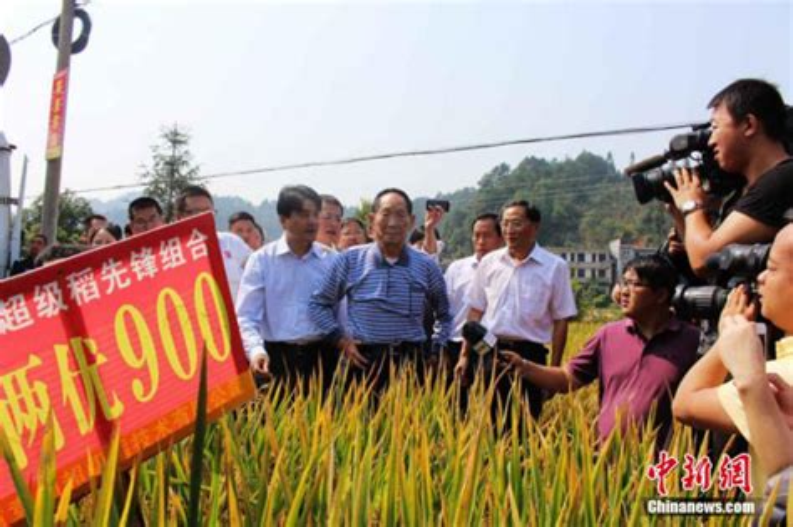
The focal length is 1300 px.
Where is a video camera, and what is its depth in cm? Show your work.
Location: (678, 158)
Opposite edges: (626, 174), (741, 176)
Size in pixels = sqrt((741 - 626)^2 + (176 - 174)^2) = 115 px
Physical size: about 39.2 cm
Distance from the camera = focal length * physical size / size in pixels = 1300 * 39.2 / 115 = 443.1 cm
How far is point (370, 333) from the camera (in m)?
5.663
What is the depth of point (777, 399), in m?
3.493
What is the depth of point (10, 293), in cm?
335.2
